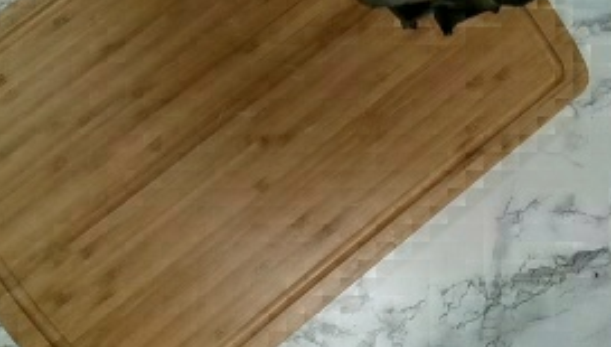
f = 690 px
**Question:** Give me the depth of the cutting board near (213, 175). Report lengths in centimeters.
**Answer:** 45.9

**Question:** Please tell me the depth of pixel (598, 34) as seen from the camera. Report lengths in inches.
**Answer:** 19.4

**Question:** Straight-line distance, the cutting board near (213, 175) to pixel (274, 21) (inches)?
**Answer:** 4.5

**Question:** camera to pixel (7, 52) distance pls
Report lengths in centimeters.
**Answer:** 47.1

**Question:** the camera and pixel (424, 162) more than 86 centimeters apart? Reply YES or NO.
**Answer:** NO

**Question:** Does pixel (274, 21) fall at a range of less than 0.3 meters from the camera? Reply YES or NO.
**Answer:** NO

